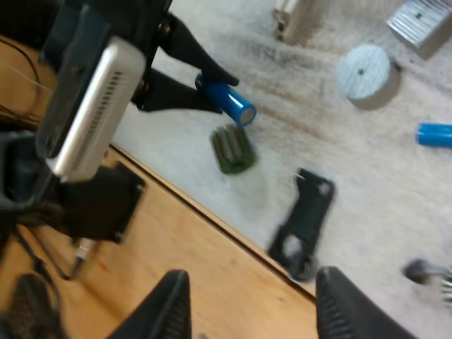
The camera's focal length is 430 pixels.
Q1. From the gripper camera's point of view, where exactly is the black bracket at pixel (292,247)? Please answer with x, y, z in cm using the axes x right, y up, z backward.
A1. (5.9, -6.8, -41.2)

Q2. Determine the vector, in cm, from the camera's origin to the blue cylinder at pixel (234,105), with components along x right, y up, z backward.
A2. (0.2, 5.3, -31.9)

